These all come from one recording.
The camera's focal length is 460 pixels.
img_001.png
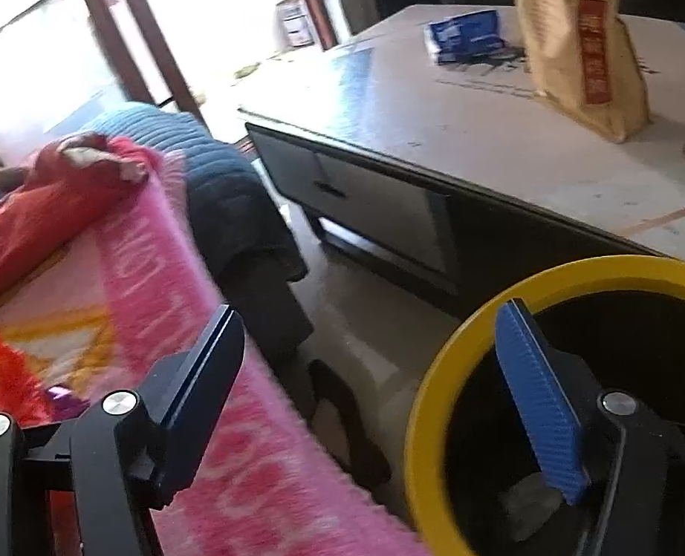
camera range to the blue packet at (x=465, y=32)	80.8 cm
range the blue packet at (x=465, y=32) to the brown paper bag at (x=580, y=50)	41.7 cm
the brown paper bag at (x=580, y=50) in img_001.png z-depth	45.8 cm
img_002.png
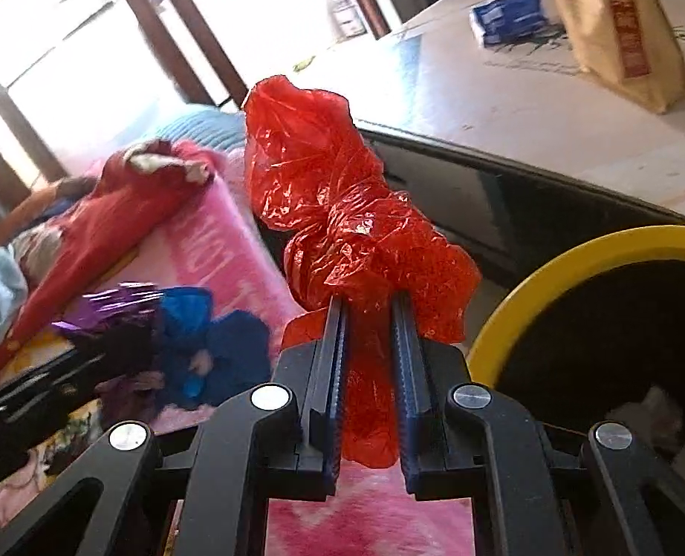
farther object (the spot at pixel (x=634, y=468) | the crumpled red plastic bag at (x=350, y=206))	the crumpled red plastic bag at (x=350, y=206)
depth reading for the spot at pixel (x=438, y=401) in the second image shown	8.4 cm
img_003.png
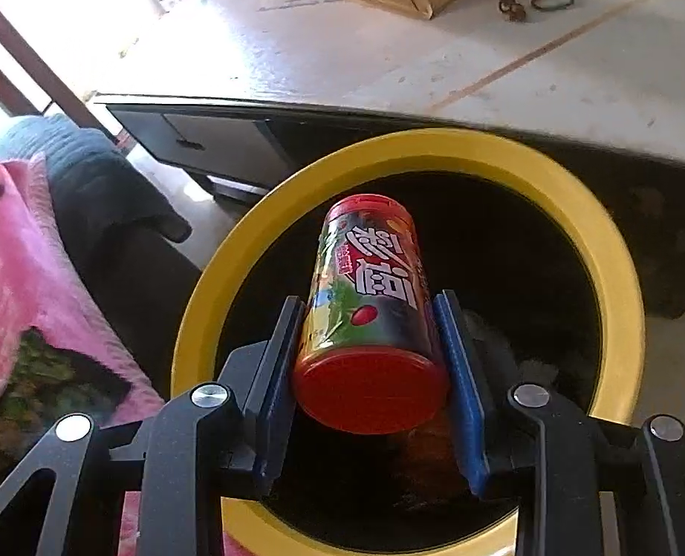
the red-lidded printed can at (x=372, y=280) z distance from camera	11.5 cm
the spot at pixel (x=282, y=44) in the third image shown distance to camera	61.1 cm
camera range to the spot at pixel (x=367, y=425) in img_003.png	10.4 cm
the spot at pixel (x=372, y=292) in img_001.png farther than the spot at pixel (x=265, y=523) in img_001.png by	90.1 cm
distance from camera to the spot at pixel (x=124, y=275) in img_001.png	42.0 cm
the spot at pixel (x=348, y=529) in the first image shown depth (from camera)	21.4 cm
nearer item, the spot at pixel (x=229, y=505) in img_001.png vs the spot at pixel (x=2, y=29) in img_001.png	the spot at pixel (x=229, y=505) in img_001.png
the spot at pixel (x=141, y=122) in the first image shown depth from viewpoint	105.9 cm
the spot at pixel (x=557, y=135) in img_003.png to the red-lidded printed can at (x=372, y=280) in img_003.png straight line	30.2 cm
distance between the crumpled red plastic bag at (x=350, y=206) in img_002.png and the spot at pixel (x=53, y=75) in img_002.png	176.3 cm
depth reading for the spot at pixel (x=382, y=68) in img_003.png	47.8 cm
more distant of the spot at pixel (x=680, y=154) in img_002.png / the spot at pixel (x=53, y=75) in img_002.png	the spot at pixel (x=53, y=75) in img_002.png
